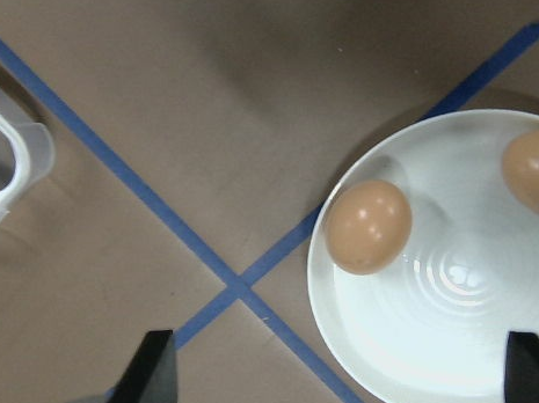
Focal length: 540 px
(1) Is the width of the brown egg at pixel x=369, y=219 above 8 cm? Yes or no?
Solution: no
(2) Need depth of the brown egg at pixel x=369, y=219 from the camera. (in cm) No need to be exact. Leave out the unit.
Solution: 27
